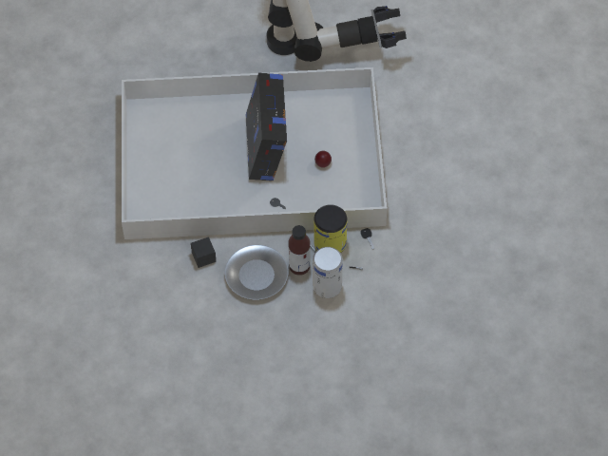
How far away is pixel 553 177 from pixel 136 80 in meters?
1.011

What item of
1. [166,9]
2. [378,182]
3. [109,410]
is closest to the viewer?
[109,410]

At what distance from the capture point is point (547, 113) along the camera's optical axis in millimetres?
4022

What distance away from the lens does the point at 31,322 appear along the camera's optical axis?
373.2cm

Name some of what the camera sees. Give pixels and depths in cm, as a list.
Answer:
- plate [256,272]: 379.1 cm

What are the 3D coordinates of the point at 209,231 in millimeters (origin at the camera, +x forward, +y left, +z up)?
(3834, 216, -8)

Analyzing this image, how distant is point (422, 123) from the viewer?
13.151 feet

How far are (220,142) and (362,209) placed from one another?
0.412 meters

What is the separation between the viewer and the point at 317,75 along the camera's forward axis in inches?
157.91

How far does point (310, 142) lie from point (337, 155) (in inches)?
2.97

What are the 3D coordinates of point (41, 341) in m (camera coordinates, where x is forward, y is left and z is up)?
(3.707, 0.580, -0.251)

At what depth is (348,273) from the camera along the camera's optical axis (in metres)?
3.793

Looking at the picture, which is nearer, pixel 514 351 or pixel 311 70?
pixel 514 351

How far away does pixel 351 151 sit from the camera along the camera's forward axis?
396.4cm

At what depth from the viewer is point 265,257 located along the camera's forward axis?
3.807 meters

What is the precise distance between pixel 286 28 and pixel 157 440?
1084 millimetres

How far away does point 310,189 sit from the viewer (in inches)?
153.89

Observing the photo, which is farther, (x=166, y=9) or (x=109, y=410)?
(x=166, y=9)
